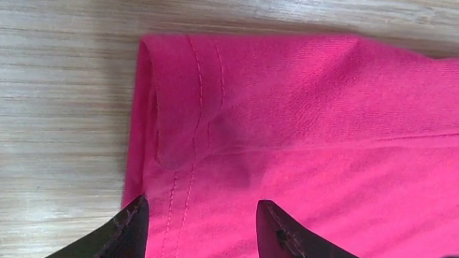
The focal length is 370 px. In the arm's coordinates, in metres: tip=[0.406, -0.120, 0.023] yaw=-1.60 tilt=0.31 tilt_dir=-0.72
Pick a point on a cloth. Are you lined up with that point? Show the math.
Cloth: pixel (379, 143)
Going straight down, the gripper lands at: (201, 191)
Gap right in the picture ~ 0.069 m
Gap up in the picture ~ 0.024 m
Picture right, in the arm's axes = (cos(yaw), sin(yaw)) = (cos(-1.60), sin(-1.60)) = (-0.029, -1.000)
Picture up, in the arm's axes = (-sin(yaw), cos(yaw)) = (1.000, -0.029)
Move = gap right * picture right + gap up * picture up = 0.069 * (-0.029, -1.000) + 0.024 * (1.000, -0.029) = (0.022, -0.070) m
Goal = tip + move = (0.406, -0.120) + (0.022, -0.070) = (0.428, -0.190) m
Distance to move = sqrt(0.022**2 + (-0.070)**2) = 0.073 m
Lined up (within 0.02 m)? 0.073 >= 0.02, so no
